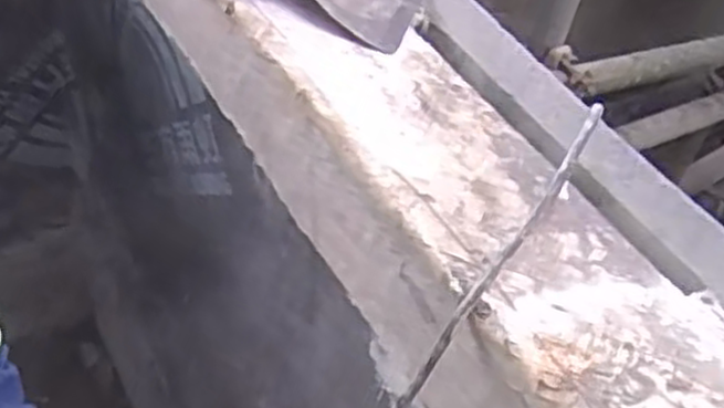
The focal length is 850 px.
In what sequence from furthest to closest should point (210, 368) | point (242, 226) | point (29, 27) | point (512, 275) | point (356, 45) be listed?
point (29, 27), point (210, 368), point (242, 226), point (356, 45), point (512, 275)

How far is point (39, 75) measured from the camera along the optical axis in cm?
128.3

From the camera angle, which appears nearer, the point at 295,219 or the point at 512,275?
the point at 512,275

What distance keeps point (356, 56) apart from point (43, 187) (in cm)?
98.8

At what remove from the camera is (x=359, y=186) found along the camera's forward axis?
56.7cm

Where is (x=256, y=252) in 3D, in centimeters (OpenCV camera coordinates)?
(-9.8, 4.5, 78.0)

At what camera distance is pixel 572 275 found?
0.528 metres

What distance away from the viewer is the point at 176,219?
3.235 ft

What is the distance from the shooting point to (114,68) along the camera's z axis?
1.024 m

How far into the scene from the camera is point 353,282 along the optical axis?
2.061 ft

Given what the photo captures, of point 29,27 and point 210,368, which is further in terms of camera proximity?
point 29,27

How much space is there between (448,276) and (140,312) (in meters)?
0.857

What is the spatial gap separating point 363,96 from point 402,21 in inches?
4.28

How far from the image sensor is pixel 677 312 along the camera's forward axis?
523mm

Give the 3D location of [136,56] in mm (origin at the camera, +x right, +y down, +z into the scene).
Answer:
(-254, -166, 937)

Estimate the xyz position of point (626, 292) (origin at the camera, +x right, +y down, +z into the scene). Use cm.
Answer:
(15.7, 5.3, 52.3)

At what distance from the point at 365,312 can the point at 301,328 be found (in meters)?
0.128

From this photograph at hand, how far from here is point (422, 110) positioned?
0.619 meters

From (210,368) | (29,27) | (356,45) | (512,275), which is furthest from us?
(29,27)

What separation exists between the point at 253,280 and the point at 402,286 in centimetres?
27.8

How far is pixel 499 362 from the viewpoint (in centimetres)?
48.7

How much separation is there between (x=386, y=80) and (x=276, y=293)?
0.235 metres

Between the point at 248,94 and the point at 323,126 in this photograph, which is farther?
the point at 248,94
